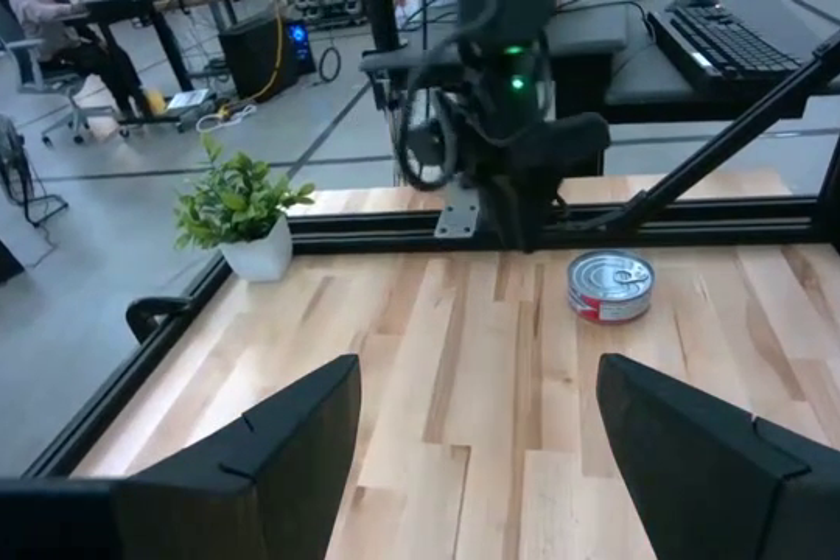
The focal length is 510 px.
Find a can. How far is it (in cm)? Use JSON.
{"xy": [610, 277], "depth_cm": 51.2}
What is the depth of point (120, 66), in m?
4.02
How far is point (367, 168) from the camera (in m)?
3.03
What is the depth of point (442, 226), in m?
0.65
